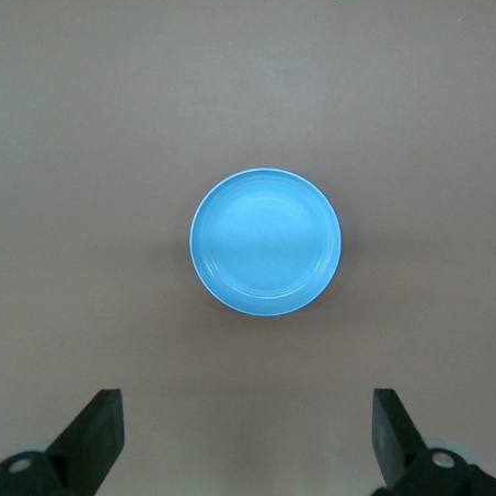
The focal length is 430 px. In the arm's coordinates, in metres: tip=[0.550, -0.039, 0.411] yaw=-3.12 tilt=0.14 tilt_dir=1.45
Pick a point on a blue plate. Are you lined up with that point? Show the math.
Blue plate: pixel (266, 230)
Where the gripper would land: (273, 216)
Offset right in the picture ≈ -0.010 m
Offset up in the picture ≈ -0.019 m
Picture right, in the arm's axes = (cos(yaw), sin(yaw)) = (cos(-3.12), sin(-3.12)) = (-1.000, -0.022)
Picture up, in the arm's axes = (-sin(yaw), cos(yaw)) = (0.022, -1.000)
Move = offset right × picture right + offset up × picture up = -0.010 × (-1.000, -0.022) + (-0.019) × (0.022, -1.000) = (0.010, 0.019) m
Target = tip + move = (0.550, -0.039) + (0.010, 0.019) = (0.560, -0.020) m
Length of the move = √(0.010² + 0.019²) = 0.021 m
Lined up (within 0.02 m)? 0.021 ≥ 0.02, so no
